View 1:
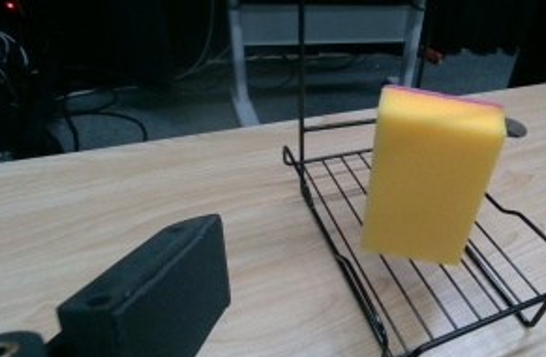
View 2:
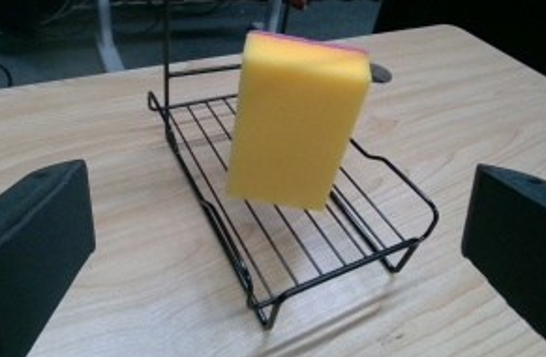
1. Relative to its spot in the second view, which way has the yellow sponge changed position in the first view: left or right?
Right
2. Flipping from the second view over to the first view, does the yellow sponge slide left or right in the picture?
Right
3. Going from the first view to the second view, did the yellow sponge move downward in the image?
No
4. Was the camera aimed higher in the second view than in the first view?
No
